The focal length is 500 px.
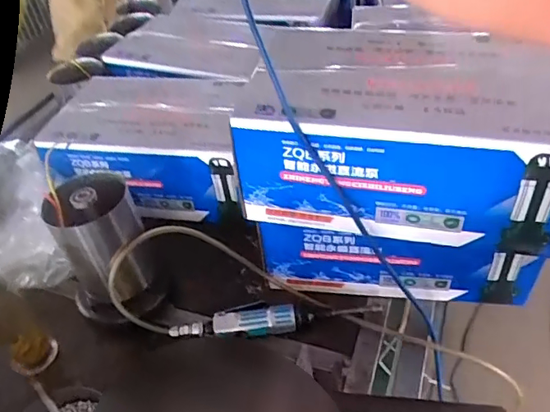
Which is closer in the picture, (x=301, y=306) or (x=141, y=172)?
(x=301, y=306)

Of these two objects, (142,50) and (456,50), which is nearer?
(456,50)

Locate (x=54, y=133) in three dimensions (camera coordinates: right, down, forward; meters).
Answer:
(-0.400, -0.132, 0.913)

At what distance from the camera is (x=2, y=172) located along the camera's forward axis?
0.951m

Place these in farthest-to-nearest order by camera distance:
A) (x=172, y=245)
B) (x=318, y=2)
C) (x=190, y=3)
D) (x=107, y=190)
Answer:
(x=318, y=2), (x=190, y=3), (x=172, y=245), (x=107, y=190)

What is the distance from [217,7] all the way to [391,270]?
77.8cm

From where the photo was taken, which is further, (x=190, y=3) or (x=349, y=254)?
(x=190, y=3)

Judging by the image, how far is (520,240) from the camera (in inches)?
23.62

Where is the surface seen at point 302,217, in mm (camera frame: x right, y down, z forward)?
(36, 16, 668)

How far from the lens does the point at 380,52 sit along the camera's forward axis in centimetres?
64.2

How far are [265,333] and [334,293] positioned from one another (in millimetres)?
137

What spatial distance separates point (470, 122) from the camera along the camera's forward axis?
57.1cm

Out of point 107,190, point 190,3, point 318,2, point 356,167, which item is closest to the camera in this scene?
point 356,167

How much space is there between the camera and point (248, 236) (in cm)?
91.3

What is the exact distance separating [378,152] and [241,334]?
35.3 cm

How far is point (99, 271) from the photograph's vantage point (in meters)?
0.742

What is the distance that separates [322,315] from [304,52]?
1.294ft

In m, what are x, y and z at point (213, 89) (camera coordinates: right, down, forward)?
(-0.118, -0.224, 0.970)

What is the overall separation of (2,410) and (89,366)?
134mm

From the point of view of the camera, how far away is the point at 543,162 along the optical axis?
519 mm

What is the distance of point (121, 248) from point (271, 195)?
9.44 inches

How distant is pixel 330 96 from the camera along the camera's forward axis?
590 mm

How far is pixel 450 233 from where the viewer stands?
0.621 m
